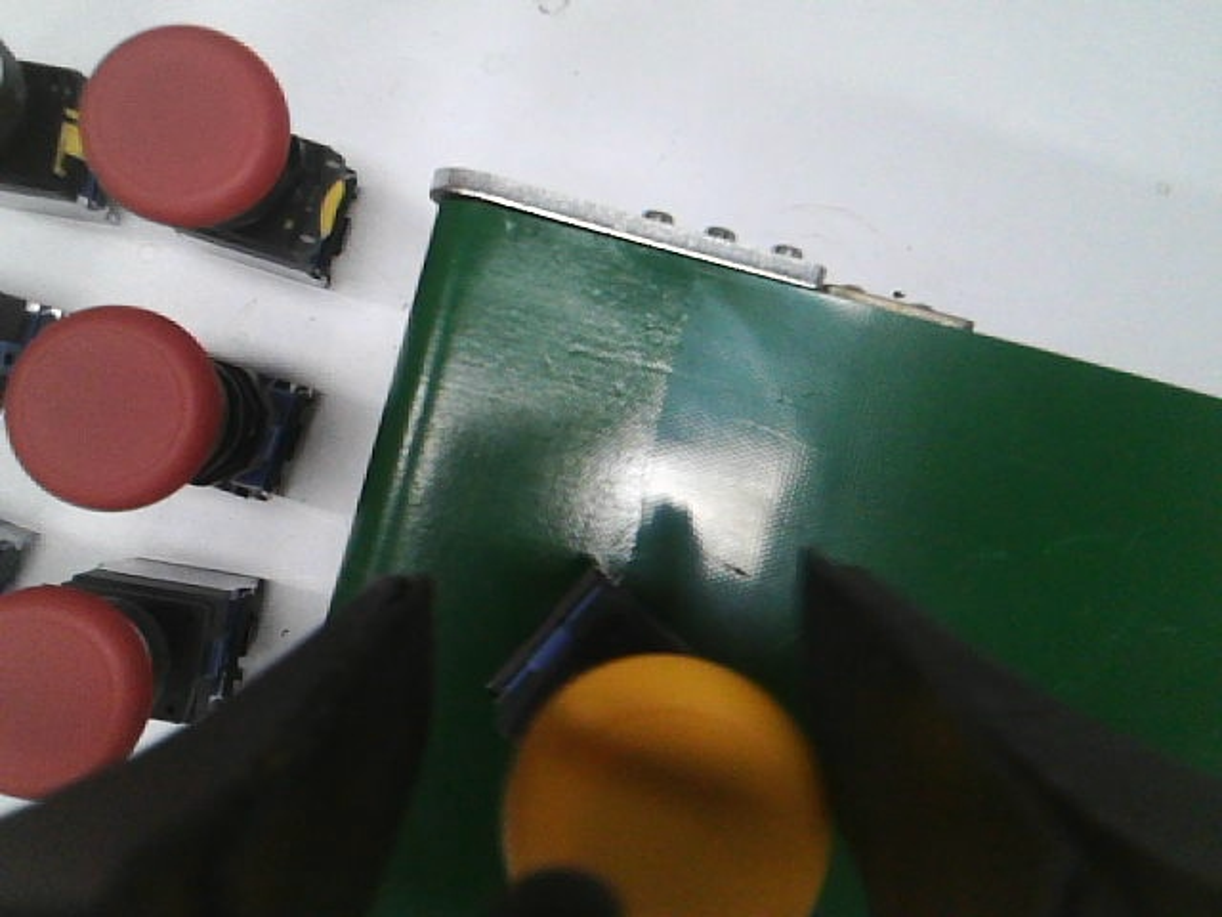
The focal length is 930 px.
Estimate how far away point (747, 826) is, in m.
0.111
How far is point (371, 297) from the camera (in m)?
0.251
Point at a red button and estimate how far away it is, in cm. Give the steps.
Location: (184, 113)
Edge pixels: (81, 126), (289, 126)
Size in the image = 289 - 81 = 208 px
True size ≈ 3.7 cm
Depth = focal length · true size / size in the image = 930 · 3.7 / 208 = 16.5 cm
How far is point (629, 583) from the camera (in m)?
0.183
